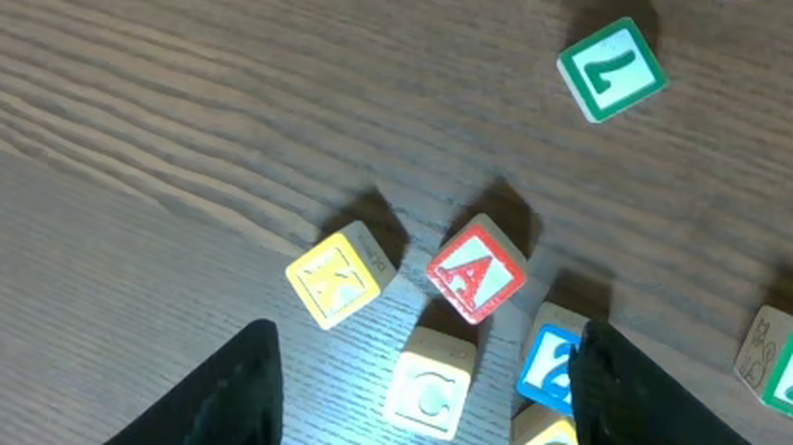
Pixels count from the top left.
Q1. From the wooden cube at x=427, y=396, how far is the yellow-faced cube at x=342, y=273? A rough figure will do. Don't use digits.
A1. Six centimetres

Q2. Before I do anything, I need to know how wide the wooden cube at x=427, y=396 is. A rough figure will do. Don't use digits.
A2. Three centimetres

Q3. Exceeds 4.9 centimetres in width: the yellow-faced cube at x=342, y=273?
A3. No

